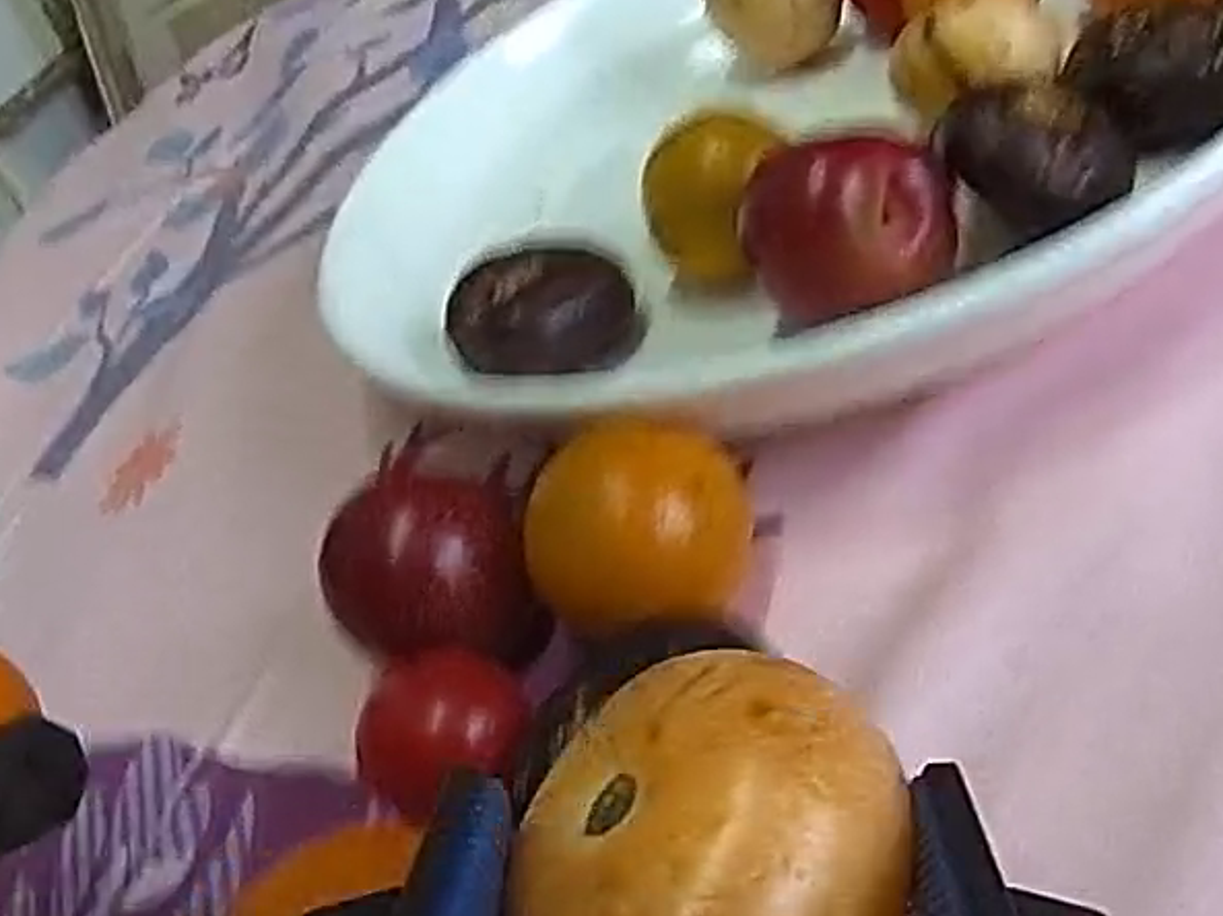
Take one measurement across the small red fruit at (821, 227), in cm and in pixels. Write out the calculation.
True span: about 4.0 cm
Endpoints: (745, 249), (954, 191)
Apparent span = sqrt((954 - 745)^2 + (249 - 191)^2) = 217 px
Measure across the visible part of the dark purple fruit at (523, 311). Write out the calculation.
True span: about 4.2 cm
Endpoints: (443, 318), (641, 301)
Apparent span = sqrt((641 - 443)^2 + (318 - 301)^2) = 199 px
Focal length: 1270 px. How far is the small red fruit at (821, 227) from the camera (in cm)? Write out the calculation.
Distance from the camera = focal length * true span / apparent span = 1270 * 4.0 / 217 = 23.4 cm
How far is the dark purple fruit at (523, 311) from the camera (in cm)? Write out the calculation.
Distance from the camera = focal length * true span / apparent span = 1270 * 4.2 / 199 = 26.8 cm
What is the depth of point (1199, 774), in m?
0.16
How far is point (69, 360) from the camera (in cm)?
43.5
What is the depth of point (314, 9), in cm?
63.2
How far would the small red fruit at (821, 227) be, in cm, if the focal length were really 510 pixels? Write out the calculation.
Distance from the camera = focal length * true span / apparent span = 510 * 4.0 / 217 = 9.4 cm
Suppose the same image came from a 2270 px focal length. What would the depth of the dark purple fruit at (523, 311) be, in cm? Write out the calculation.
Distance from the camera = focal length * true span / apparent span = 2270 * 4.2 / 199 = 47.9 cm
